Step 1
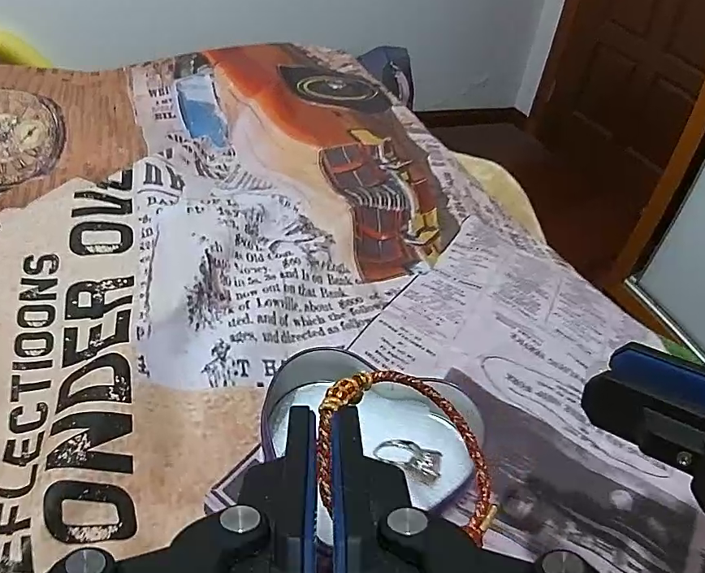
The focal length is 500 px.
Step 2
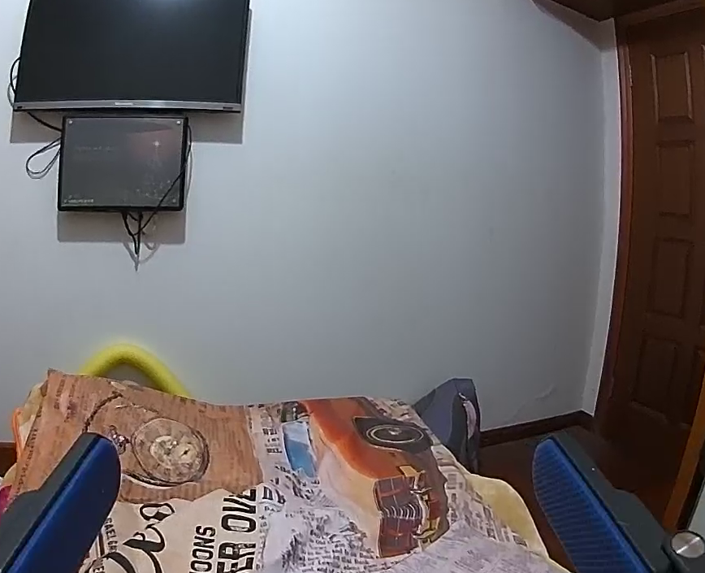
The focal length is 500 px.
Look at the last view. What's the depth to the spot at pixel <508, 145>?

1904 mm, roughly.

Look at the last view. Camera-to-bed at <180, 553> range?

It's about 456 mm away.

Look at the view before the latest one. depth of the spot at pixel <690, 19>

It's about 1274 mm away.

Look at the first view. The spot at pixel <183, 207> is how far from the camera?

It's roughly 304 mm from the lens.

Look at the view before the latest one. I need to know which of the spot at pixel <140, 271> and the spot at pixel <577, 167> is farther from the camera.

That's the spot at pixel <577, 167>.

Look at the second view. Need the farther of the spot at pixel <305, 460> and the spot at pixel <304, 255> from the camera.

The spot at pixel <304, 255>, it's more distant.

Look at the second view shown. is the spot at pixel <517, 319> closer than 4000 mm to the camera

yes

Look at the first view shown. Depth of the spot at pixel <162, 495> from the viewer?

Roughly 191 mm from the viewpoint.

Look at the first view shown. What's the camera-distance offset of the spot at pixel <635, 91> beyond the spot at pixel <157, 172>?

That's about 1240 mm.

